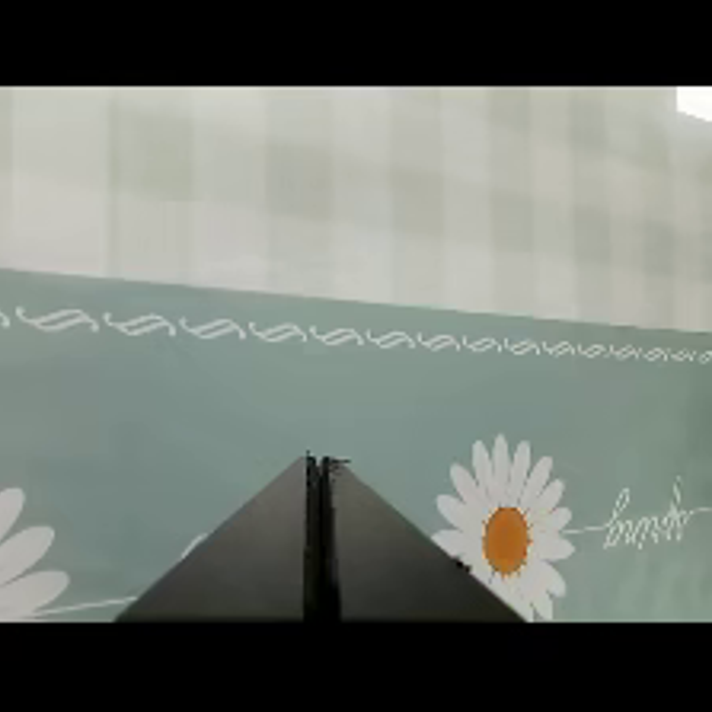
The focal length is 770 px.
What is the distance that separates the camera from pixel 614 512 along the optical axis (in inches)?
20.27

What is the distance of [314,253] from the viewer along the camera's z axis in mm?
384

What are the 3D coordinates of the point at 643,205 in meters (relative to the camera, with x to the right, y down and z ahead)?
(0.205, -0.107, 0.557)

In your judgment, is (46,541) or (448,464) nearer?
(46,541)

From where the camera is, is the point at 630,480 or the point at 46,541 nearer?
the point at 46,541

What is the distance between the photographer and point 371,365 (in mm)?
401

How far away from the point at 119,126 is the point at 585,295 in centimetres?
31.8

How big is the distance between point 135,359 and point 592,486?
0.316 metres

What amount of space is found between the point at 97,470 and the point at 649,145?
0.457 m

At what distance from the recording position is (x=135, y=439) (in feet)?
1.054

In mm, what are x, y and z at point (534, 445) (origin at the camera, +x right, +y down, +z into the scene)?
(109, 55, 472)

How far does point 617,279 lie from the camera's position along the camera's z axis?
1.749ft

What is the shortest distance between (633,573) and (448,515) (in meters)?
0.178

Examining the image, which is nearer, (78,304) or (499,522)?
(78,304)

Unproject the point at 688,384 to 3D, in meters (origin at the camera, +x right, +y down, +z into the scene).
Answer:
(0.247, 0.021, 0.578)

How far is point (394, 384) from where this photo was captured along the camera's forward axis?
41.0 centimetres

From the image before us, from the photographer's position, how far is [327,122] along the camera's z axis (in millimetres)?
394

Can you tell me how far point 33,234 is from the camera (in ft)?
0.994

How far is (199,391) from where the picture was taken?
13.43 inches

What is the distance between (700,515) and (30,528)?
0.479 m

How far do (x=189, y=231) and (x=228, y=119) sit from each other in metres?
0.059
